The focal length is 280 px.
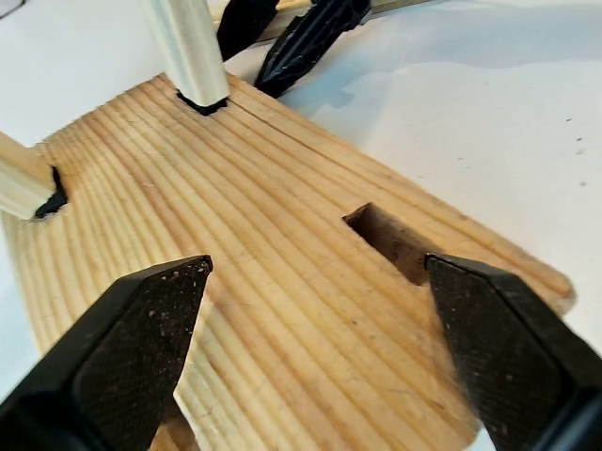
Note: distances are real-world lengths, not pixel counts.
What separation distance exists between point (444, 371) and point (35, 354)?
179mm

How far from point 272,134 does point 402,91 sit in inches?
4.27

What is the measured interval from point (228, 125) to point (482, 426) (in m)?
0.180

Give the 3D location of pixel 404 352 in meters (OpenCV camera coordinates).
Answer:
(0.030, 0.035, 0.091)

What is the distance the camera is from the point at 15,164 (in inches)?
5.51

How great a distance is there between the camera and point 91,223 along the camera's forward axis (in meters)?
0.149

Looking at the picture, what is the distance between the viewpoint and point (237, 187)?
142 mm

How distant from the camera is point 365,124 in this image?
0.631ft

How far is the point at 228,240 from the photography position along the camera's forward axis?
0.126m

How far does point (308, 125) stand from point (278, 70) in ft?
0.205

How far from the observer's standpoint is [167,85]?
21.0 centimetres

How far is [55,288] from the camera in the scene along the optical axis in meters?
0.132

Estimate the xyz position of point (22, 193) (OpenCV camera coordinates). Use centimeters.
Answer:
(-15.0, -2.6, 14.7)

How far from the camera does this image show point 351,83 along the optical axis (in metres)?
0.216

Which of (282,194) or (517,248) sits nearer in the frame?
(517,248)

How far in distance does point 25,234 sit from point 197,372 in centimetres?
13.8

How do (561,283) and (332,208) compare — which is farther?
(332,208)

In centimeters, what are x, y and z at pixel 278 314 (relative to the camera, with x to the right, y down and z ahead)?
(-1.1, 2.6, 10.4)

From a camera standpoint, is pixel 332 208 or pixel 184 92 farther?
pixel 184 92

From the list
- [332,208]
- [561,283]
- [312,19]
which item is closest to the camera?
[561,283]

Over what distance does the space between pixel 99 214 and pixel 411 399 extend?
16.7cm

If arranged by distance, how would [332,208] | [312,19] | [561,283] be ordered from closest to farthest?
[561,283] < [332,208] < [312,19]

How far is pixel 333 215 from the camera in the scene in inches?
4.82
